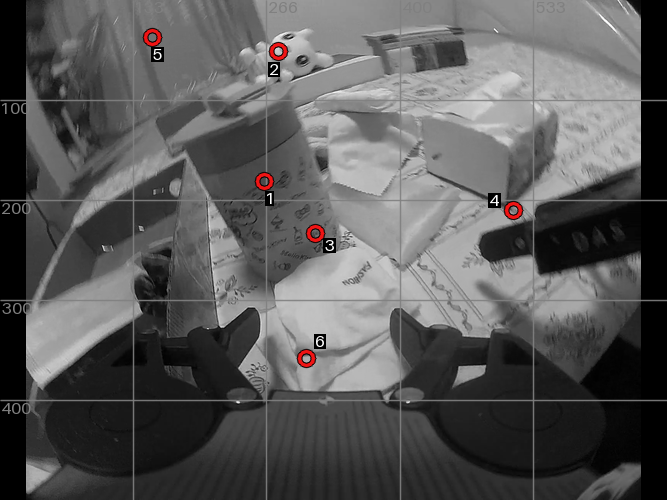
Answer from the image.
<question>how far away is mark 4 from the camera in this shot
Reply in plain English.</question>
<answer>Measured from the camera, mark 4 is 21.1 cm away.</answer>
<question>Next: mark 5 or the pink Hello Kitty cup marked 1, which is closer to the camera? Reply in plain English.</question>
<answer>Of mark 5 and the pink Hello Kitty cup marked 1, the camera is closer to the pink Hello Kitty cup marked 1.</answer>
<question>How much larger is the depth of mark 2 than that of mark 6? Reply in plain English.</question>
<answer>The front-to-back separation from mark 6 back to mark 2 is 36.1 cm.</answer>
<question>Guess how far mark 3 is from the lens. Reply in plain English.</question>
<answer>Mark 3 sits 21.6 cm from the camera.</answer>
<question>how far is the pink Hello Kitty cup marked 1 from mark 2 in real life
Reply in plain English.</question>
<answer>From mark 2 to the pink Hello Kitty cup marked 1 it is 51.8 cm.</answer>
